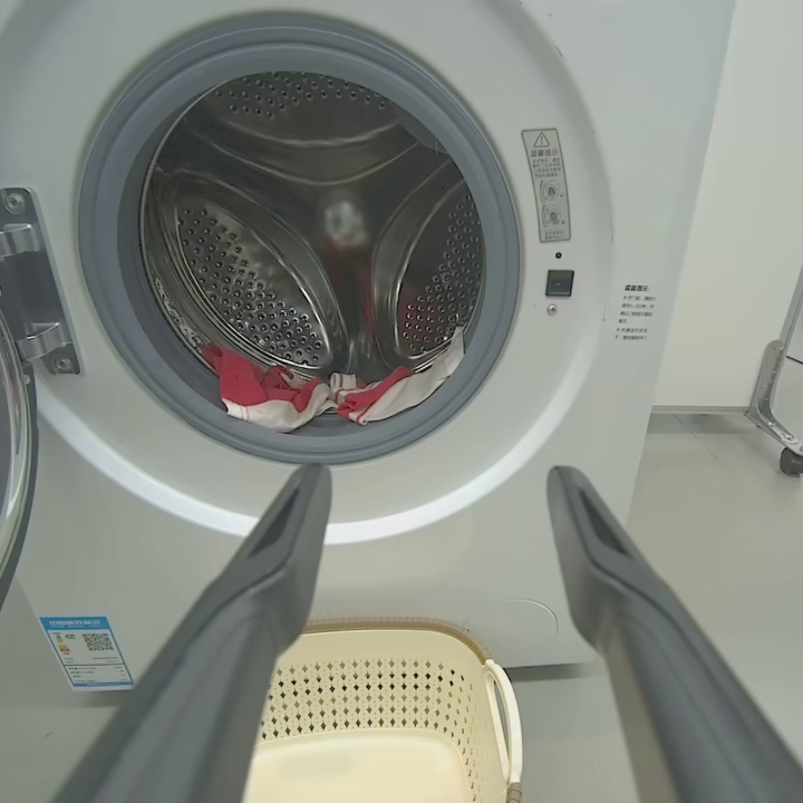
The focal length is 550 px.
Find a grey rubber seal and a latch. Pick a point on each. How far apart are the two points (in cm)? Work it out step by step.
Grey rubber seal: at (267, 42), depth ~ 35.9 cm
Latch: at (9, 249), depth ~ 38.1 cm
Gap across the image ~ 23.3 cm
Depth gap = 38.1 - 35.9 = 2.2 cm
Straight-line distance = sqrt(gap across the image**2 + depth gap**2) = sqrt(23.3**2 + 2.2**2) = 23.4 cm
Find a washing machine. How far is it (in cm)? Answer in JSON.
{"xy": [88, 193], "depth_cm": 39.1}
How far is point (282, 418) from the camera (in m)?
0.51
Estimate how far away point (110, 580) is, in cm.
52.3
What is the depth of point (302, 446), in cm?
50.0
